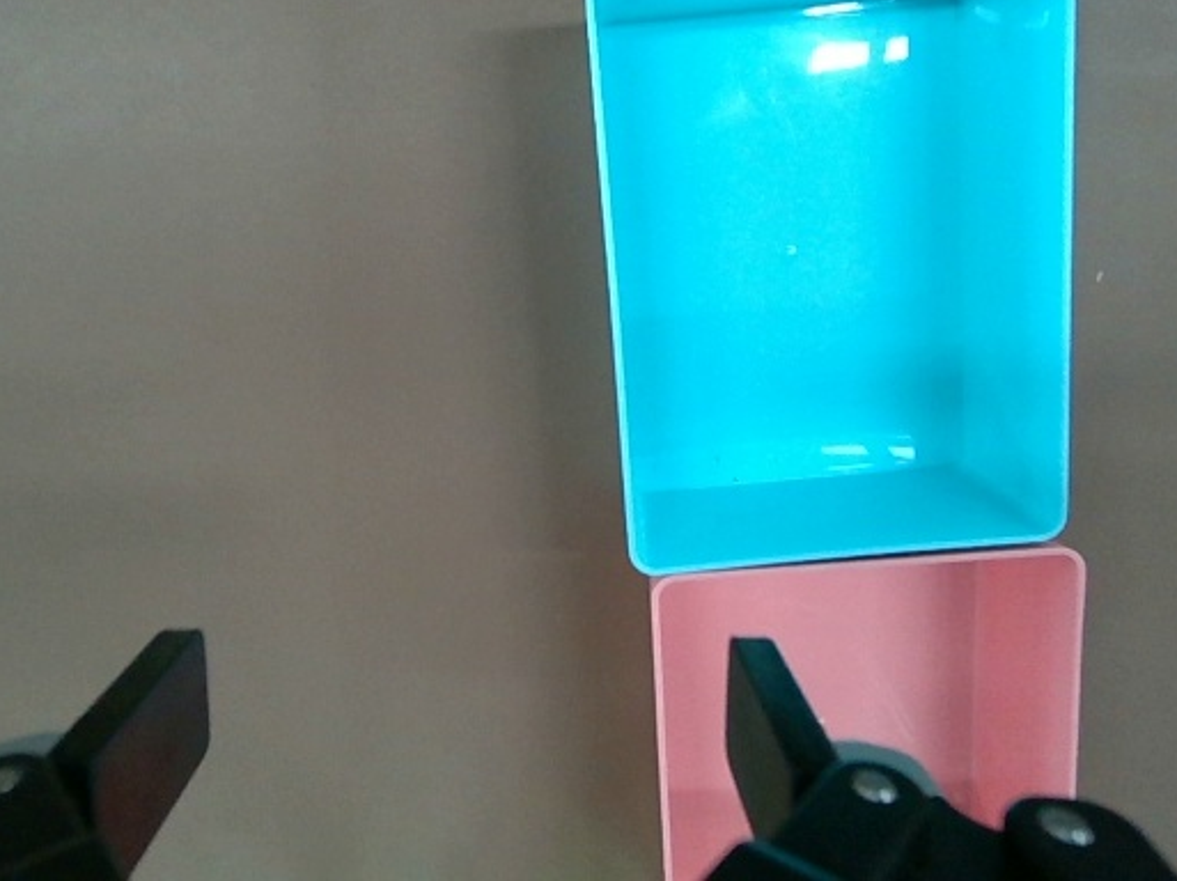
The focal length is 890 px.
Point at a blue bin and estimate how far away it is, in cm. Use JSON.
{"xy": [836, 125], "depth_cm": 54.7}
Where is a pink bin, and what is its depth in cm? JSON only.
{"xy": [932, 657], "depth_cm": 60.2}
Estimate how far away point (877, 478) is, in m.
0.57
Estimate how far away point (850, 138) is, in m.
0.55
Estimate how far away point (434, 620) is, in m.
0.60
